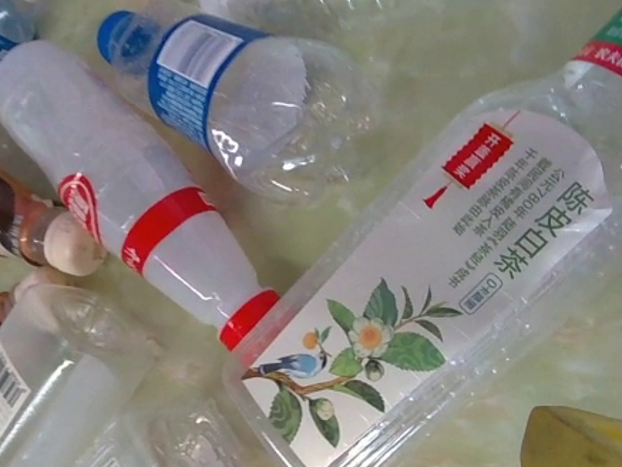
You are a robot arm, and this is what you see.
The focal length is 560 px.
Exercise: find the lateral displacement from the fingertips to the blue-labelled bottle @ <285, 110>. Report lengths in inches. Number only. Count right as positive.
+0.5
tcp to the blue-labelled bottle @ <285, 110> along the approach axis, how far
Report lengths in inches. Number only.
5.2
